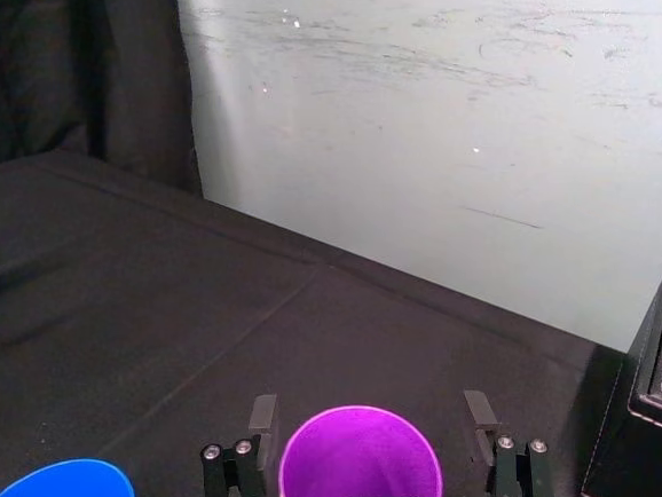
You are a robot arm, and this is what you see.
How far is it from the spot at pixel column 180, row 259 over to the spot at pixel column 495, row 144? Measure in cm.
42.6

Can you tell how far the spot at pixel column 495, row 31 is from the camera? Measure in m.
0.545

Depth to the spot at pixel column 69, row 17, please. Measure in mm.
679

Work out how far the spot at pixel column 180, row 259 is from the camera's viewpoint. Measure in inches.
18.9

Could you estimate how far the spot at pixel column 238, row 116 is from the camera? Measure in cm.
88.0

